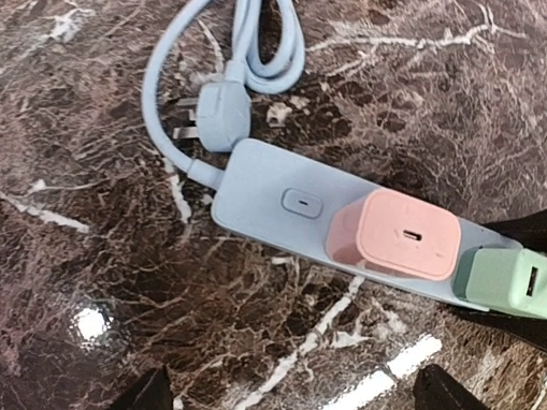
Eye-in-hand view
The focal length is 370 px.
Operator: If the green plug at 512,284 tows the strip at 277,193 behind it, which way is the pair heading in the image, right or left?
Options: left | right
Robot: right
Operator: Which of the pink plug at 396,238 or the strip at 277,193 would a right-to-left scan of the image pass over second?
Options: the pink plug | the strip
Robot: the strip
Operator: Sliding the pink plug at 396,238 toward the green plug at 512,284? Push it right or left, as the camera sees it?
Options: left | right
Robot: right
